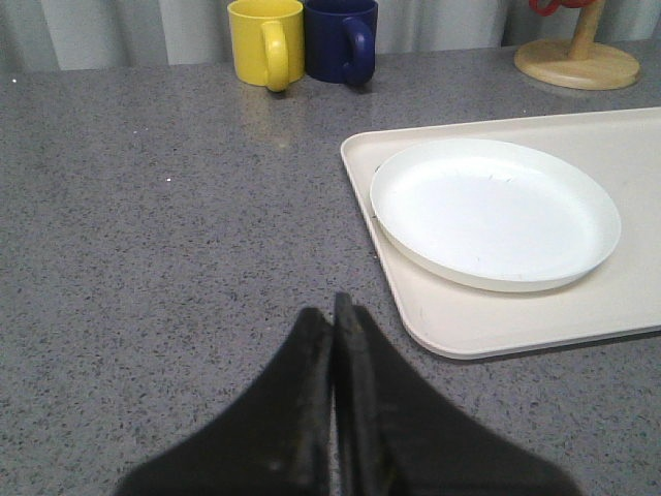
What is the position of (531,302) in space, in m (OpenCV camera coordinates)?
(0.131, 0.051, 0.335)

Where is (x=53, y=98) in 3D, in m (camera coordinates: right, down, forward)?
(-0.317, -0.144, 0.582)

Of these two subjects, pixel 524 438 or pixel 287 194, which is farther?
pixel 287 194

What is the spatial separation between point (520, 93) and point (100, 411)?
535mm

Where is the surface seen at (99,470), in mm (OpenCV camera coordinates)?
(-113, 120, 249)

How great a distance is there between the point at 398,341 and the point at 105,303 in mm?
191

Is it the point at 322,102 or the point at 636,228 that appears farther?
the point at 322,102

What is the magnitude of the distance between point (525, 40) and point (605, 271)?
1.576 ft

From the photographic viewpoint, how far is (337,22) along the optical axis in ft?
1.86

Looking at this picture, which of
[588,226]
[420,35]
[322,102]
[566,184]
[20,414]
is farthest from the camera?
[420,35]

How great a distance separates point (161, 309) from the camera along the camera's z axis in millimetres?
330

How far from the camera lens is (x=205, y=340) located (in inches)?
12.22

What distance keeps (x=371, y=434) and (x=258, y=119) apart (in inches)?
19.66

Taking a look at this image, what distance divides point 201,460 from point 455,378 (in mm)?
252

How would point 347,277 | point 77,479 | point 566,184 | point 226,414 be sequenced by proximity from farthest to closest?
point 566,184, point 347,277, point 77,479, point 226,414

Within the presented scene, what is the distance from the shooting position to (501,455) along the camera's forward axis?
6.3 centimetres

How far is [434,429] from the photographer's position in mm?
69

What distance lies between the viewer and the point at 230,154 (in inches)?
19.18

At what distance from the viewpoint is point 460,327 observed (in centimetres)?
31.9

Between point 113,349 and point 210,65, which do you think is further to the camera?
point 210,65

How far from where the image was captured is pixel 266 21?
55.7cm

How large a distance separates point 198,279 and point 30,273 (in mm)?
119

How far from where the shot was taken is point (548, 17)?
708 millimetres
